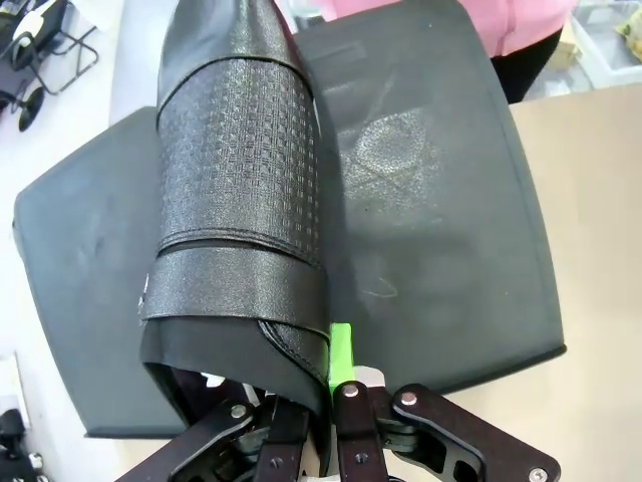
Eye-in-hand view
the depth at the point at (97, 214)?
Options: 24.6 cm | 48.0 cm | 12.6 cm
24.6 cm
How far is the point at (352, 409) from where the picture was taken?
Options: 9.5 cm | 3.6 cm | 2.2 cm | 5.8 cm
9.5 cm
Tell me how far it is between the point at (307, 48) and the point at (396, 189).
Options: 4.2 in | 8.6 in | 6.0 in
4.2 in
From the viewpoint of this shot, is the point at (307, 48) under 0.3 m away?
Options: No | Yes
Yes
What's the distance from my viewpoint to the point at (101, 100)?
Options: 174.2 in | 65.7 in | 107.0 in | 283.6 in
65.7 in
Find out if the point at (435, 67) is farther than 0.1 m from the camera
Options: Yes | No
Yes
